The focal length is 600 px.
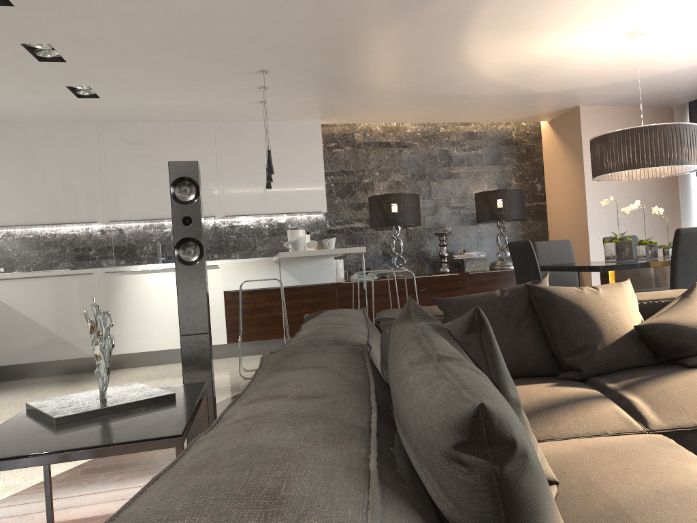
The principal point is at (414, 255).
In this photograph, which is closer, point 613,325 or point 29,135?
point 613,325

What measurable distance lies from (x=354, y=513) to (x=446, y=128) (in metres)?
7.18

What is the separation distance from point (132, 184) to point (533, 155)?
4.75 m

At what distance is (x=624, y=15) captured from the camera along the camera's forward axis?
4.23 m

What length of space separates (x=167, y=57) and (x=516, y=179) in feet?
14.9

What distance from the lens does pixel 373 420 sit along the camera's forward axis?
879 mm

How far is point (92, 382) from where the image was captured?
522 cm

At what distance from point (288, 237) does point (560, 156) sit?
135 inches

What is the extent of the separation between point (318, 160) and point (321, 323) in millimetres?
4843

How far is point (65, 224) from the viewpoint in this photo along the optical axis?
6043 millimetres

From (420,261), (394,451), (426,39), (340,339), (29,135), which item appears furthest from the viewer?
(420,261)

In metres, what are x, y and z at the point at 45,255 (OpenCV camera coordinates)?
(-3.86, -0.01, 6.28)

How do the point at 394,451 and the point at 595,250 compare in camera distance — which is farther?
the point at 595,250

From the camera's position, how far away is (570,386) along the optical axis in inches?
77.4

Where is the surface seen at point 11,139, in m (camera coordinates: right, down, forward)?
(-3.99, -1.15, 5.93)

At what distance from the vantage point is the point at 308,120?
666 centimetres

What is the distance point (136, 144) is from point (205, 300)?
194 inches

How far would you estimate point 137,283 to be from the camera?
19.3 feet

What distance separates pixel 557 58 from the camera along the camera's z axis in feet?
16.7

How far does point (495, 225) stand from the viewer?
759 centimetres

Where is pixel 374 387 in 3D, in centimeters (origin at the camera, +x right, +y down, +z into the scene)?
(-7, 24, 110)

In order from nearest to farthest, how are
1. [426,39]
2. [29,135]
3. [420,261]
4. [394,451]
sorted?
[394,451] < [426,39] < [29,135] < [420,261]

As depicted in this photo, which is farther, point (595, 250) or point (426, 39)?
point (595, 250)
